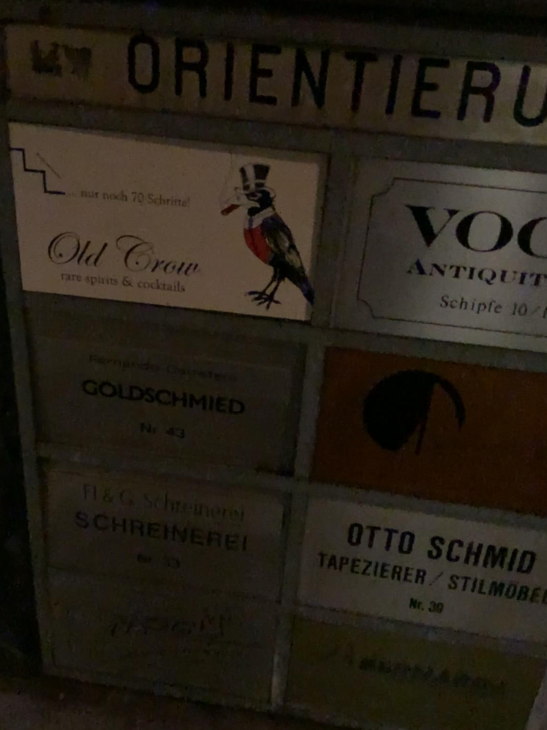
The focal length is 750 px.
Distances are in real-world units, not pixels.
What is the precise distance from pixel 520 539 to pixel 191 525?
41 cm

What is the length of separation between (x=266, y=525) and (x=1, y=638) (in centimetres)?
59

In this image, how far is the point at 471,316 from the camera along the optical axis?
2.55ft

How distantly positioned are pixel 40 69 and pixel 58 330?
28 centimetres

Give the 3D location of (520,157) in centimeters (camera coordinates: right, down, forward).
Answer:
(23, -19, 70)

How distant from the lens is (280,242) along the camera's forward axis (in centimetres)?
78

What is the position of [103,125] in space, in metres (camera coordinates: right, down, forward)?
(-0.17, -0.24, 0.74)

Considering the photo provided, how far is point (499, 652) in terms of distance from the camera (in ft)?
3.22

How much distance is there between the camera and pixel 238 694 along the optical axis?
1107 millimetres

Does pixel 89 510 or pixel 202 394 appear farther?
pixel 89 510

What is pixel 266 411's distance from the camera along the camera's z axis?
2.89 ft

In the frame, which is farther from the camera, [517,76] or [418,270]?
[418,270]

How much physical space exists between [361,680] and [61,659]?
0.45m

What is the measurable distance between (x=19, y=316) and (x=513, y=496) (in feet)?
1.99

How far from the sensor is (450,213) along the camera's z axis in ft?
2.41

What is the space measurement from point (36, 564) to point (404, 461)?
0.54m

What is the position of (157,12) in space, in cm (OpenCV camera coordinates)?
(-11, -33, 70)

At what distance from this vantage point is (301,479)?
900 mm

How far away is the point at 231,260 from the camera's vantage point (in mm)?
792

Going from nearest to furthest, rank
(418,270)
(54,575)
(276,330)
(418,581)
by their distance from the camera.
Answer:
1. (418,270)
2. (276,330)
3. (418,581)
4. (54,575)

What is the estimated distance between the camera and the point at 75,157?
2.49 feet

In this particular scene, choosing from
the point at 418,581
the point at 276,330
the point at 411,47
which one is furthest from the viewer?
the point at 418,581

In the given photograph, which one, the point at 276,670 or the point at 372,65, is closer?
the point at 372,65
